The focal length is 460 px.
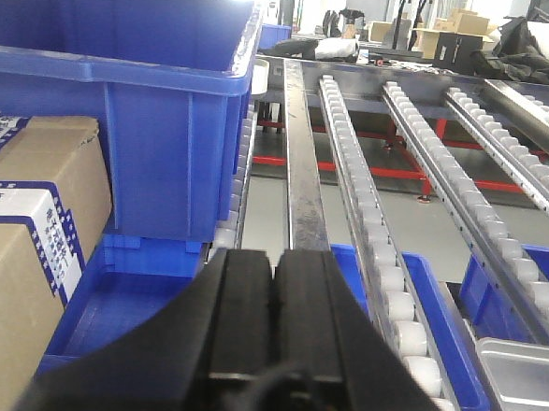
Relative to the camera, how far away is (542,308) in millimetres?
447

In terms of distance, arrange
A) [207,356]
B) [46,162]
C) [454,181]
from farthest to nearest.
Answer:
[454,181] > [46,162] > [207,356]

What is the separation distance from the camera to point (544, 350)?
378mm

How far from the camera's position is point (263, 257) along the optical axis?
115 millimetres

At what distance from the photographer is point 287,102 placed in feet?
2.693

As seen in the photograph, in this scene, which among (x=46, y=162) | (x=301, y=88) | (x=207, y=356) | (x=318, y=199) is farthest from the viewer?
(x=301, y=88)

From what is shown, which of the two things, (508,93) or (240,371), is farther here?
(508,93)

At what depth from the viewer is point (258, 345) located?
0.084m

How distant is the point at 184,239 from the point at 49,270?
0.143m

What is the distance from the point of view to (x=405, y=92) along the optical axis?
1.008 meters

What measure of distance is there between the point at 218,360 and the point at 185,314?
0.038ft

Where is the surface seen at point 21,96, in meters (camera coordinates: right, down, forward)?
(-0.198, -0.085, 0.357)

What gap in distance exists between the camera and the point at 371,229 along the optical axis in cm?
52.5

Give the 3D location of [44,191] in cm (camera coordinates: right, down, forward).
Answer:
(-14.9, -0.9, 29.8)

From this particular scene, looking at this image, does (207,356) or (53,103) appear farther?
(53,103)

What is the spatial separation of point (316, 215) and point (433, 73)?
2.344ft

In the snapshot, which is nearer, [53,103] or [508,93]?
[53,103]

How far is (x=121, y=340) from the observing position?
75 millimetres

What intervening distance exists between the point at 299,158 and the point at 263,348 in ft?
1.745

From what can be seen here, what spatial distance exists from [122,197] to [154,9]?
0.450m

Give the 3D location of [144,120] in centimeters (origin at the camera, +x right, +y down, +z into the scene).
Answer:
(-10.5, -6.9, 36.7)

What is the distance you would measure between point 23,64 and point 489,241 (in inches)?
19.67

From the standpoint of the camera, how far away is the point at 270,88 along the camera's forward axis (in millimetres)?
967
